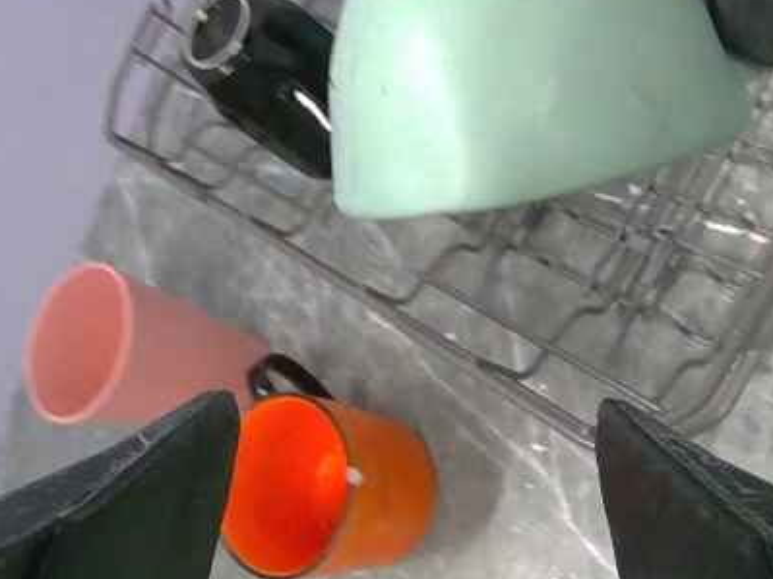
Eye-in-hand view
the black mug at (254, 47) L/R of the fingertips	left
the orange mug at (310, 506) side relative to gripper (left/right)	left
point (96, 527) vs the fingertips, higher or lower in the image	lower
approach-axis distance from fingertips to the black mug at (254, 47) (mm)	282
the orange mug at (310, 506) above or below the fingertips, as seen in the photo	below
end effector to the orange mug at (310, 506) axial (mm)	116
